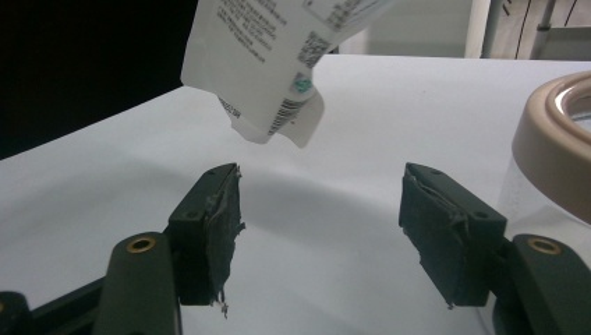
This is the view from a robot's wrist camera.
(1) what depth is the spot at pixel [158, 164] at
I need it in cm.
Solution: 28.4 cm.
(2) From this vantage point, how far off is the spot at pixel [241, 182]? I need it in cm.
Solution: 24.1 cm.
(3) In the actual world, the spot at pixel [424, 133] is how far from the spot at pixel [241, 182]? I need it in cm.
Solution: 16.2 cm.
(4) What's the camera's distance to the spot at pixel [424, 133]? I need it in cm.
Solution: 26.3 cm.
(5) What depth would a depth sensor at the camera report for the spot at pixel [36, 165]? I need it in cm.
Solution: 31.6 cm.
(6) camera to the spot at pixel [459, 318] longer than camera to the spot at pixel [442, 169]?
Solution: No.
